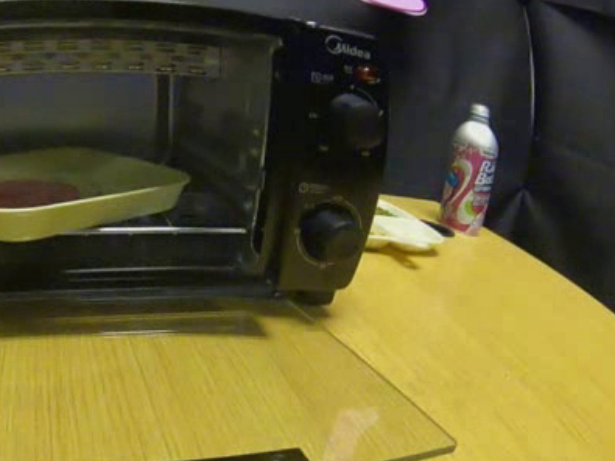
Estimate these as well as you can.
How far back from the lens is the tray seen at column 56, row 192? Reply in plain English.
The distance between the camera and the tray seen at column 56, row 192 comes out to 25 centimetres.
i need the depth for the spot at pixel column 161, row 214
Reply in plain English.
The spot at pixel column 161, row 214 appears at a camera distance of 26 centimetres.
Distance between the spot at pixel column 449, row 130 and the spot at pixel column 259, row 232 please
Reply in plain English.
The vector from the spot at pixel column 449, row 130 to the spot at pixel column 259, row 232 has a length of 71 centimetres.
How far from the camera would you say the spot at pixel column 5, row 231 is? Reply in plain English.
Looking through the camera, the spot at pixel column 5, row 231 is about 19 centimetres away.
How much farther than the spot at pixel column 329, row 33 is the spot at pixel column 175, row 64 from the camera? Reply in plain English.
The spot at pixel column 175, row 64 is more remote from the camera than the spot at pixel column 329, row 33 by 5 centimetres.
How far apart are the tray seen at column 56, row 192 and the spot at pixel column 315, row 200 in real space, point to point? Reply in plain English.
The actual distance between the tray seen at column 56, row 192 and the spot at pixel column 315, row 200 is close to 14 centimetres.
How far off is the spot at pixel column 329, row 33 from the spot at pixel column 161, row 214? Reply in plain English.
The spot at pixel column 161, row 214 and the spot at pixel column 329, row 33 sit about 14 centimetres from each other.
